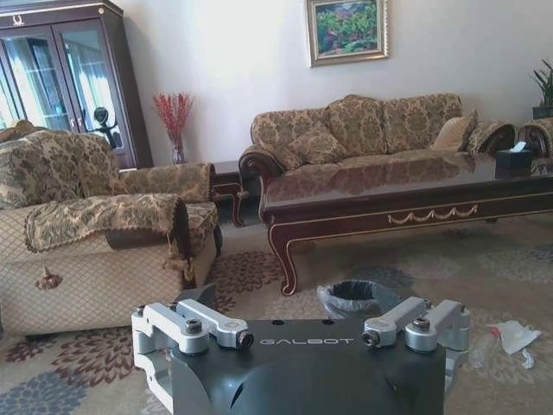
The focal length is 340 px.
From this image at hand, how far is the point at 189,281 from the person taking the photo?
162.5 centimetres

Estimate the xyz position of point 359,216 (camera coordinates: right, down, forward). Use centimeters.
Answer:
(40.7, 2.2, 171.9)

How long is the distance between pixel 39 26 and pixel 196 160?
1.75 meters

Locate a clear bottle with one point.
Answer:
(483, 348)

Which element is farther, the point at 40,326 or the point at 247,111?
the point at 247,111

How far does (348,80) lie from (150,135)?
215.3 cm

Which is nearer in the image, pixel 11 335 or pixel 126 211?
pixel 126 211

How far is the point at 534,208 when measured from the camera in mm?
1688

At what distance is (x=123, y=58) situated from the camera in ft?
10.59

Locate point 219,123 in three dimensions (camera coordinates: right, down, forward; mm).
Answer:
(-626, -941, 3597)

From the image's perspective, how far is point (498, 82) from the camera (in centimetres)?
349.6

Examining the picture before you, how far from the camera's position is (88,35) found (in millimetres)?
3004

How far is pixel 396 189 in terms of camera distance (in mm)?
1708

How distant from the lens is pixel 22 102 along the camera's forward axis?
3.17 meters

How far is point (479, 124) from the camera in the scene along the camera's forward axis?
2.82 m

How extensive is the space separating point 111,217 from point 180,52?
2.65 metres

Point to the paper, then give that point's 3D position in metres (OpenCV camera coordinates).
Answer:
[514,335], at (0.923, 0.483, 1.320)

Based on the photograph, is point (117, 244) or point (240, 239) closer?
point (117, 244)

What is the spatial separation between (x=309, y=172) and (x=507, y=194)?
126.4cm
